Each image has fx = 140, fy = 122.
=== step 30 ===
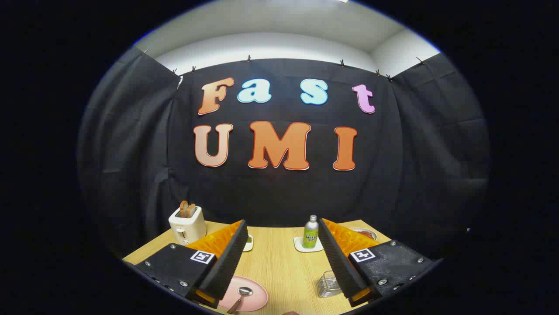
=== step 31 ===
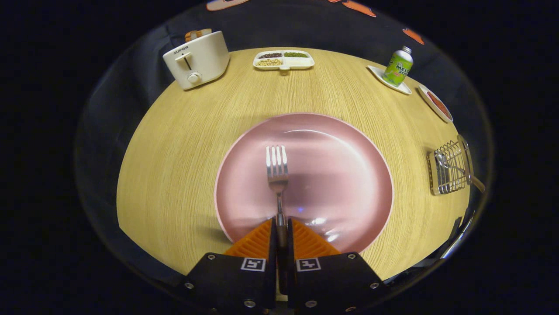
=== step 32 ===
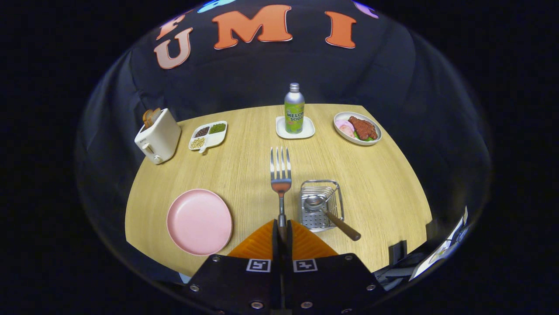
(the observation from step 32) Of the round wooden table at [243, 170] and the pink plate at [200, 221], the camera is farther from the round wooden table.
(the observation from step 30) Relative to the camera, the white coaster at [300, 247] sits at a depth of 0.531 m.
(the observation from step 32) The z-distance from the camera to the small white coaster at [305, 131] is 0.490 m.
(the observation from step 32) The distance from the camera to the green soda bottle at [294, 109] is 0.394 m.
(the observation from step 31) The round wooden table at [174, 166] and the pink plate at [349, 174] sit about 0.267 m from each other.
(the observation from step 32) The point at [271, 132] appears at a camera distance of 0.506 m.
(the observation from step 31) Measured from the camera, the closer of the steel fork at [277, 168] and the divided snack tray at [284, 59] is the steel fork.
